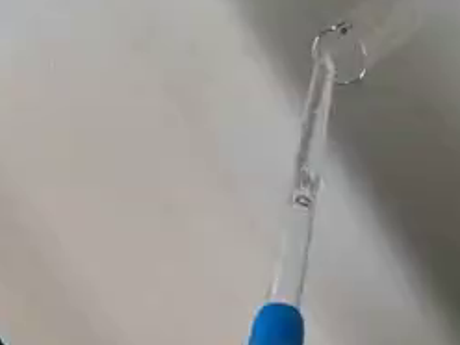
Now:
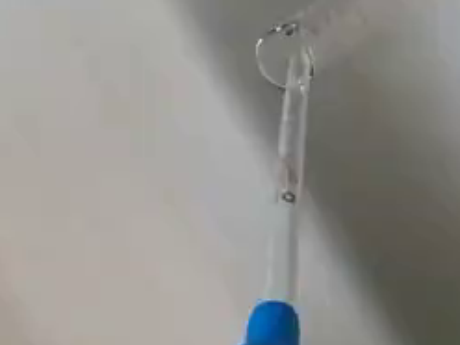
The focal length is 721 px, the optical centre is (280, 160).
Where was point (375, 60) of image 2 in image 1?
[427, 54]
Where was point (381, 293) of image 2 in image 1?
[436, 281]
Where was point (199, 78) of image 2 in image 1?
[256, 76]
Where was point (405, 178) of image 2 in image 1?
[458, 169]
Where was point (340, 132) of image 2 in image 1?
[394, 125]
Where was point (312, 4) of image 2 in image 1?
[365, 2]
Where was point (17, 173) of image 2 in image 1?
[84, 169]
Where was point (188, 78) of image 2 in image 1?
[246, 76]
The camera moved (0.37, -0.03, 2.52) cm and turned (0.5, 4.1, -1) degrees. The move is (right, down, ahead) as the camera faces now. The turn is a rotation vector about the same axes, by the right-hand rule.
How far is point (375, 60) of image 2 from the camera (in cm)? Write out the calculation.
In image 1: (427, 54)
Lens distortion: small
Without the rotation = (427, 54) rotated by (-0.5, -4.1, 1) degrees = (376, 64)
Disparity in y = 64 - 60 = 4 px, too small to triangulate
Depth by eye: about 56.9 cm
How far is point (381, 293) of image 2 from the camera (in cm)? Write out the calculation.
In image 1: (436, 281)
Lens distortion: small
Without the rotation = (436, 281) rotated by (-0.5, -4.1, 1) degrees = (381, 288)
Disparity in y = 288 - 293 = -5 px, too small to triangulate
Depth by eye: about 67.6 cm
